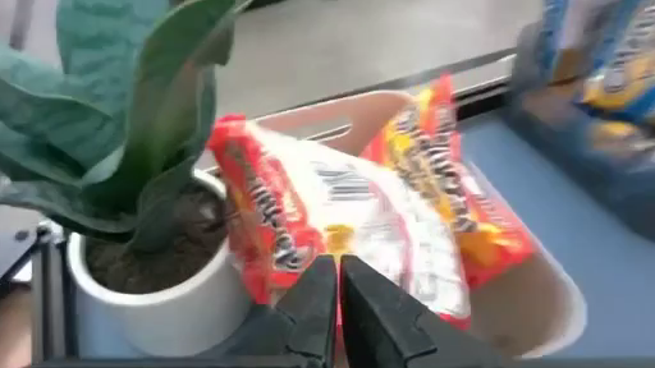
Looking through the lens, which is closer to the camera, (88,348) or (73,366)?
(73,366)

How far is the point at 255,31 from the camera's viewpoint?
2315 mm

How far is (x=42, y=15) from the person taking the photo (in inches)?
98.85

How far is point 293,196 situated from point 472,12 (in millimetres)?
2577

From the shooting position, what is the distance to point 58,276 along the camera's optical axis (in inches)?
10.59

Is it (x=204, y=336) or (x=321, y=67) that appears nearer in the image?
(x=204, y=336)

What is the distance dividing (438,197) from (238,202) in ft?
0.333

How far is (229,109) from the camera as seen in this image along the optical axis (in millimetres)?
1830

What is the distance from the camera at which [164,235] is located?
217 millimetres

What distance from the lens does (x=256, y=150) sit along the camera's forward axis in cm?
21.0

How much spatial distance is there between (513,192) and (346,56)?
1898 mm

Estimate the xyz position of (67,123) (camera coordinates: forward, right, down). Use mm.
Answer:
(181, -118, -28)

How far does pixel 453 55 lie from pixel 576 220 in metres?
1.964

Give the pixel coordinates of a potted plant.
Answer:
[131, 210]

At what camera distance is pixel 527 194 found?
34.1cm

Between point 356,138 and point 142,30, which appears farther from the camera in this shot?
point 356,138

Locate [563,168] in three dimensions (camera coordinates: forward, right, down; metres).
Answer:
(0.358, 0.196, -0.013)

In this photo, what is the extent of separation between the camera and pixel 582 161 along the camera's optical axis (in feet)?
1.119
